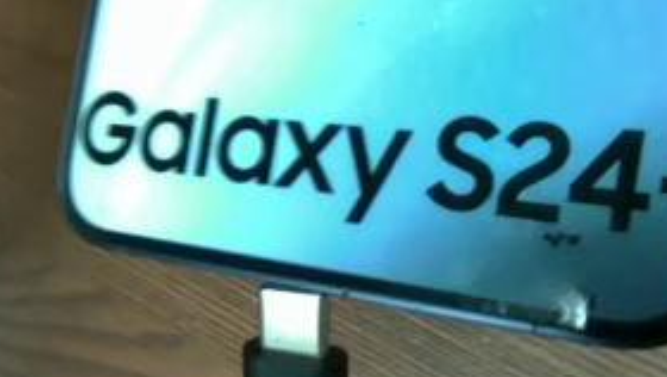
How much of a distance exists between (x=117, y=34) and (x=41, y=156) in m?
0.301

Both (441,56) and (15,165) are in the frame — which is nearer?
(441,56)

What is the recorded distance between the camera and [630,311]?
6.6 centimetres

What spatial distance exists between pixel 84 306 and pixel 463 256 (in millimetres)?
302

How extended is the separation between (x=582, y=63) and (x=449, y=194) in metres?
0.017

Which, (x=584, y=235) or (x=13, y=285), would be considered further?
(x=13, y=285)

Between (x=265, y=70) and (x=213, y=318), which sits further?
(x=213, y=318)

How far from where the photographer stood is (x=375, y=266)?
0.076 meters

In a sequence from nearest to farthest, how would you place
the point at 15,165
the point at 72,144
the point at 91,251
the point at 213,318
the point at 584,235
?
the point at 584,235
the point at 72,144
the point at 213,318
the point at 91,251
the point at 15,165

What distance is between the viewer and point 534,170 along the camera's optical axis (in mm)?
72

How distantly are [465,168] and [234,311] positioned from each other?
0.823 ft

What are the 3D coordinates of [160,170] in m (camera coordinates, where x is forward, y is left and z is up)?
(0.088, 0.020, 0.002)

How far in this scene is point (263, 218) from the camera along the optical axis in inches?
3.23

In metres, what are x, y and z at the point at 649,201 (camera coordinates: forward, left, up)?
(0.067, -0.027, -0.001)

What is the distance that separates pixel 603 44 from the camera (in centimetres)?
7.2

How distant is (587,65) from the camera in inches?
2.83

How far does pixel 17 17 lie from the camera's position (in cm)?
39.5

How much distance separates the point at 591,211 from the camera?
0.069 meters

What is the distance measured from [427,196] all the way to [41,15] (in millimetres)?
360

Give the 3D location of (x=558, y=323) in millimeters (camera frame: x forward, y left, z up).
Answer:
(69, -20, -12)

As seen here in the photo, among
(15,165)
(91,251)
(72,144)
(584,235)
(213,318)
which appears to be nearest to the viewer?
(584,235)

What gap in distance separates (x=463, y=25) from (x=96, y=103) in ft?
0.144

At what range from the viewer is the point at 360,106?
80 millimetres
